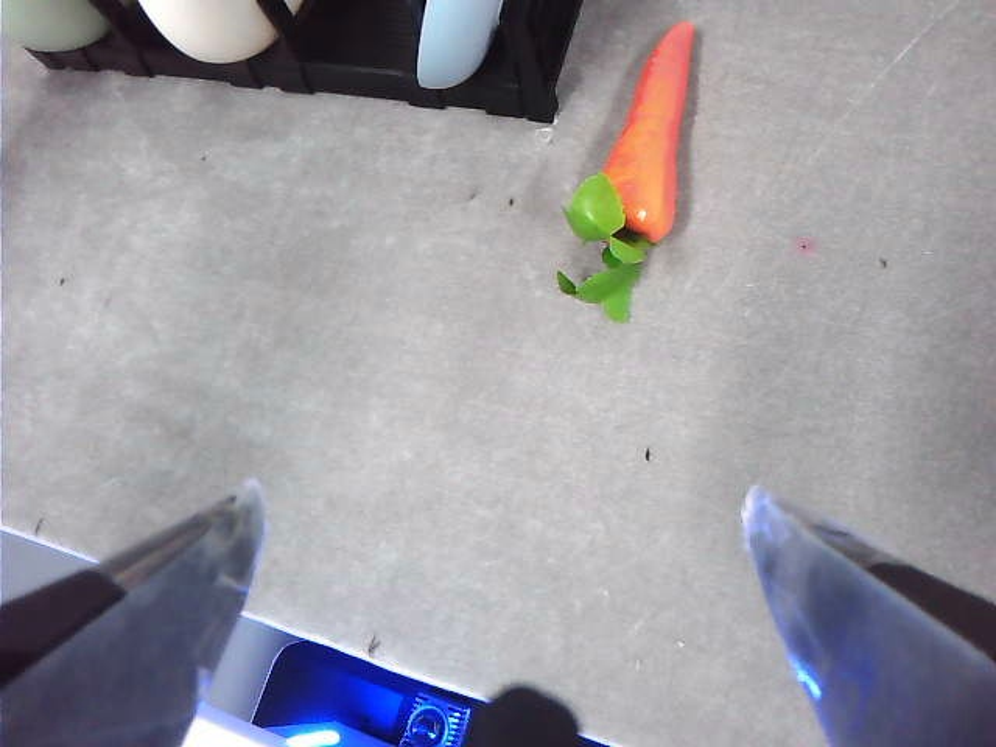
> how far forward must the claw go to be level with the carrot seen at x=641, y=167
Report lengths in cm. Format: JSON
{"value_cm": 25.1}
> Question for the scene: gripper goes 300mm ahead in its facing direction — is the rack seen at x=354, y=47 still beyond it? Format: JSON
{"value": true}
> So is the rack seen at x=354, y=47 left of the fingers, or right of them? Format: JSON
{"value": "left"}
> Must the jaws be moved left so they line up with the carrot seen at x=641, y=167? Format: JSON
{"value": false}
